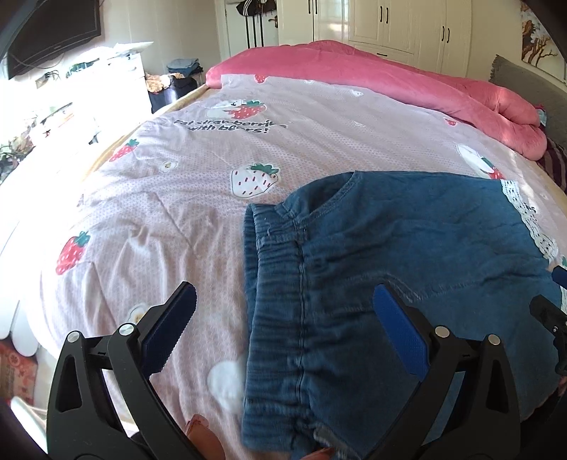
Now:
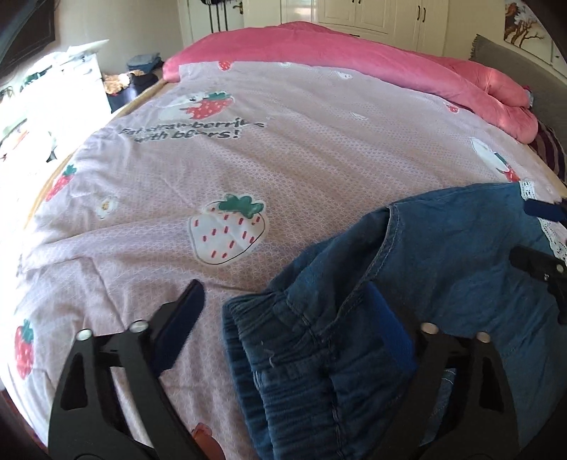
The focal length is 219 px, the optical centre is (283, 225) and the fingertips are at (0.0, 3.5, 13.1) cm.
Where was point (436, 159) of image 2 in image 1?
[415, 155]
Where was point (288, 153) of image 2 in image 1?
[299, 144]
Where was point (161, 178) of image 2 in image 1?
[211, 152]
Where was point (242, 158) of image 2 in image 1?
[268, 144]
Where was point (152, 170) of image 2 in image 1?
[205, 147]
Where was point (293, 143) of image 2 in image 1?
[304, 138]
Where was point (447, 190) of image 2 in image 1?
[413, 171]
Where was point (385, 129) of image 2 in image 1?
[378, 134]
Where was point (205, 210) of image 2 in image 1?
[242, 168]
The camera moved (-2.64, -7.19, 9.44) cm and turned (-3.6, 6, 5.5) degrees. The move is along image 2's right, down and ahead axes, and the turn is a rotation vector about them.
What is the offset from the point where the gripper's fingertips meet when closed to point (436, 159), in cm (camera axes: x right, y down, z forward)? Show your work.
In image 1: (415, 155)
Lens distortion: too large to triangulate
Depth by eye ≈ 23.6 cm
Right of the camera ≈ 21.1 cm
Down from the camera ≈ -9.1 cm
Offset = (right, down, depth) − fingertips = (21.1, -9.1, 23.6) − (0.0, 3.5, 13.1) = (21.1, -12.6, 10.5) cm
Would closing now pinch that exact spot? no
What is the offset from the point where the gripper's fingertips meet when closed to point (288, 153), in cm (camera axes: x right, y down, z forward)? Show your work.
In image 1: (299, 144)
Lens distortion: too large to triangulate
Depth by eye ≈ 22.6 cm
Right of the camera ≈ 0.6 cm
Down from the camera ≈ -7.8 cm
Offset = (right, down, depth) − fingertips = (0.6, -7.8, 22.6) − (0.0, 3.5, 13.1) = (0.6, -11.3, 9.5) cm
Would closing now pinch that exact spot? no
